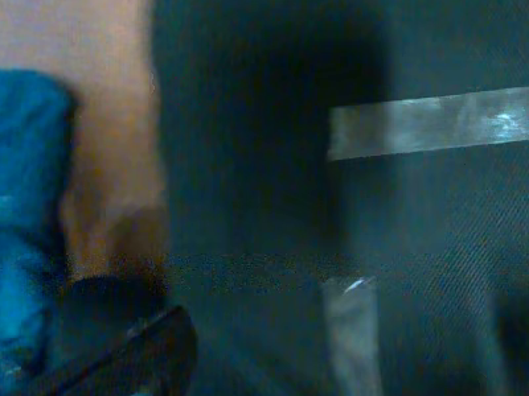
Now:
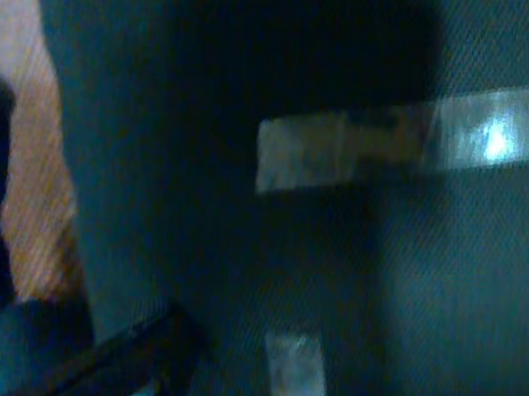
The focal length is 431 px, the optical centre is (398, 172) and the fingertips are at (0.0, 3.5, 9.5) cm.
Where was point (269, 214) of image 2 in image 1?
[338, 180]
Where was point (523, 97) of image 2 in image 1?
out of view
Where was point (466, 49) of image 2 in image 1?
[486, 59]
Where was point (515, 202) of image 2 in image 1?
[525, 171]
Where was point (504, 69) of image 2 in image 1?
[515, 73]
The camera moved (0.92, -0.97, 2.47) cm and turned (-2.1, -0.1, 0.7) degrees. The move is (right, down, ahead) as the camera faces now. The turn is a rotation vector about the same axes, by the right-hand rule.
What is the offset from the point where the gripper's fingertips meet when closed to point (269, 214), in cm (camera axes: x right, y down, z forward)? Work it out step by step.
Match in image 1: (338, 180)
Lens distortion: small
With the camera's turn undone = (338, 180) rotated by (2.1, 0.1, -0.7) degrees = (339, 165)
Shift in x = 339 − 269 = 70 px
Pixels from centre = 339 − 398 = -59 px
Depth = (focal length × move right − pixels from centre × move ahead) / shift = (431 × 0.92 − (-59) × 2.47) / 70 = (396.52 − (-145.73)) / 70 = 542.25 / 70 = 7.7 cm
Right of the camera = (x − centre x) × depth / focal length = (269 − 398) × 7.7 / 431 = -2.3 cm
Down from the camera = (y − centre y) × depth / focal length = (214 − 172) × 7.7 / 431 = 0.8 cm
From the fingertips = (right, down, depth) − fingertips = (-2.3, 0.8, 7.7) − (0.0, 3.5, 9.5) = (-2.3, -2.7, -1.8) cm
Would closing now pinch that exact spot? no
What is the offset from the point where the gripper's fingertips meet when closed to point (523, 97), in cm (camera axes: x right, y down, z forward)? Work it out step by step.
Match in image 1: out of view, so can't triangulate
Estimated depth ≈ 7.9 cm
Right of the camera = (x − centre x) × depth / focal length = (523 − 398) × 7.9 / 431 = 2.3 cm
Down from the camera = (y − centre y) × depth / focal length = (97 − 172) × 7.9 / 431 = -1.4 cm
From the fingertips = (right, down, depth) − fingertips = (2.3, -1.4, 7.9) − (0.0, 3.5, 9.5) = (2.3, -4.9, -1.6) cm
Would closing now pinch that exact spot? no
